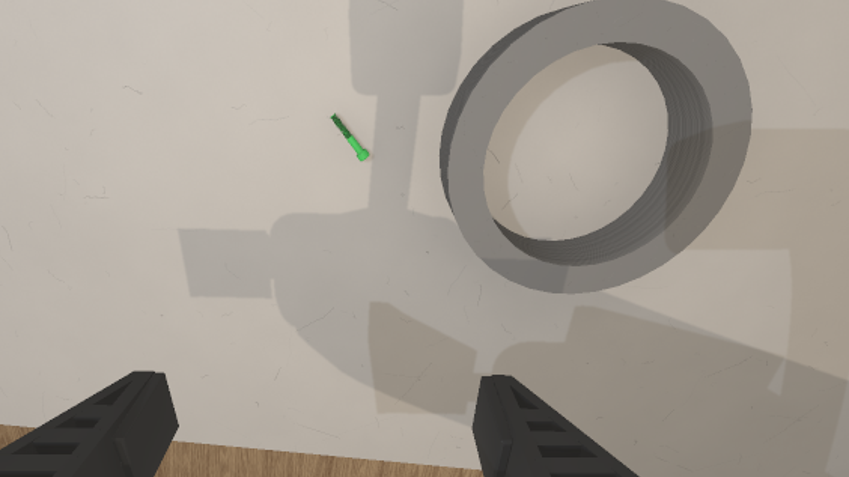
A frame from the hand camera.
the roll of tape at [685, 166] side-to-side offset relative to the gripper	4.9 inches to the right
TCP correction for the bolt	0.1 inches to the right, 1.7 inches up
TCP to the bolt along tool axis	3.4 inches
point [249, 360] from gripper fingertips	4.7 inches
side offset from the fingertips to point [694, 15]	4.2 inches to the right
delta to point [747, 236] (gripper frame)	6.7 inches to the right, 0.0 inches up, 3.4 inches forward
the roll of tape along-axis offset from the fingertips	3.0 inches
